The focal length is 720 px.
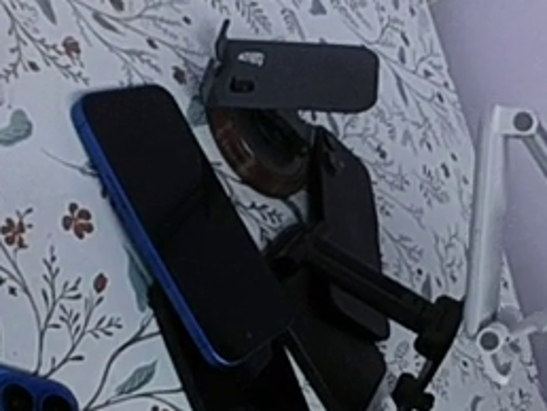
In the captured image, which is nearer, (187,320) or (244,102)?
(187,320)

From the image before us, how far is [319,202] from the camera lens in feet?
1.51

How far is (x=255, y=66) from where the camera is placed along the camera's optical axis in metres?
0.42

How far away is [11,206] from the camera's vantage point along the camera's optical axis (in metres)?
0.29

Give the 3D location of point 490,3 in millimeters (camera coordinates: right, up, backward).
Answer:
(265, 256, -850)

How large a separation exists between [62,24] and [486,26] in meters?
0.63

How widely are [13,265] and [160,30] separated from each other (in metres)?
0.18

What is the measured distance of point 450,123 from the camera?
745mm

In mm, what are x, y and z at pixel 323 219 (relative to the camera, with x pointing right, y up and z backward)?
(31, -9, -448)

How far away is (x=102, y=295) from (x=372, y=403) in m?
0.21

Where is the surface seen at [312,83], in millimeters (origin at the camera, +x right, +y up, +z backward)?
(22, 70, -412)

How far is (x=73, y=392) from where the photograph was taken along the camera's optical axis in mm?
279

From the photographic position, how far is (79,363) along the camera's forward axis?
11.31 inches

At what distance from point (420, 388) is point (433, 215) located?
0.813 feet

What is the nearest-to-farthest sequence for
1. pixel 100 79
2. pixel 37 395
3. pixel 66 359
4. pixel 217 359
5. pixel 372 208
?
1. pixel 37 395
2. pixel 66 359
3. pixel 217 359
4. pixel 100 79
5. pixel 372 208

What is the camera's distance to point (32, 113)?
0.32 m

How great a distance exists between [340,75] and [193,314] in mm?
172

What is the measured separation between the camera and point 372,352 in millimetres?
449

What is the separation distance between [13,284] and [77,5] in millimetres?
161

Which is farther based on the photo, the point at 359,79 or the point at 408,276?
the point at 408,276

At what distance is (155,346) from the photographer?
12.77 inches

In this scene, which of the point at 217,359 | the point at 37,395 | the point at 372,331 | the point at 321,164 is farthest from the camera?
the point at 321,164

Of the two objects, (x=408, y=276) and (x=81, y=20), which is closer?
(x=81, y=20)
